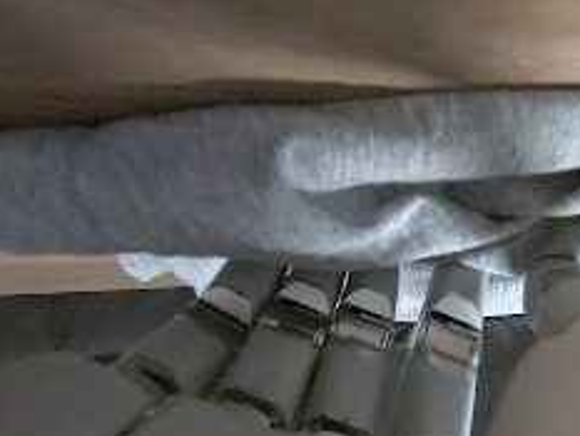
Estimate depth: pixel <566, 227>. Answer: 11.3 cm
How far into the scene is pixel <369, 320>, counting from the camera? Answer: 11.3 cm
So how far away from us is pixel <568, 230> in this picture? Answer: 11.3 cm
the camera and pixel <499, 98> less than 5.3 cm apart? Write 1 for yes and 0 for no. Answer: 0
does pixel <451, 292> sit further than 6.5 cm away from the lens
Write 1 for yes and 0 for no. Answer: 1
